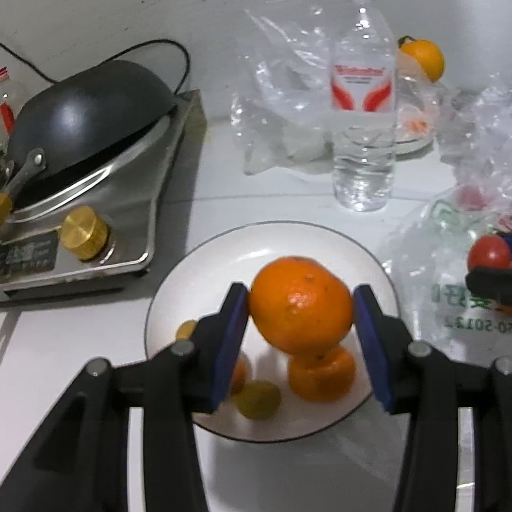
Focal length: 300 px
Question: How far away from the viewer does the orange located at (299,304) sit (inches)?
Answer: 4 in.

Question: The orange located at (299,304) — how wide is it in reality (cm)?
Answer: The orange located at (299,304): about 4 cm.

